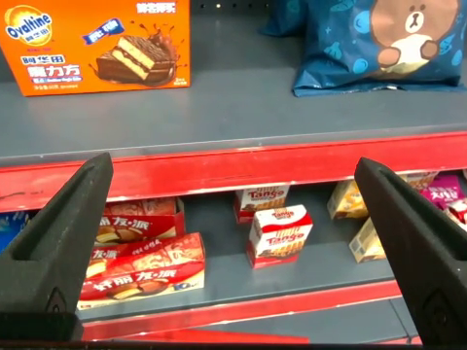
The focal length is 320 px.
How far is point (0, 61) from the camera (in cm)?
39.2
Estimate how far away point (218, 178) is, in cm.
31.1
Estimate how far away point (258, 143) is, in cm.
31.1
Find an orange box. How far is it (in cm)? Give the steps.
Pixel: (90, 45)
Opposite edges: (1, 48), (189, 48)
Apparent span = 189 − 1 = 188 px
Real span ≈ 18.2 cm
Depth = focal length × real span ÷ apparent span = 320 × 18.2 ÷ 188 = 31.0 cm
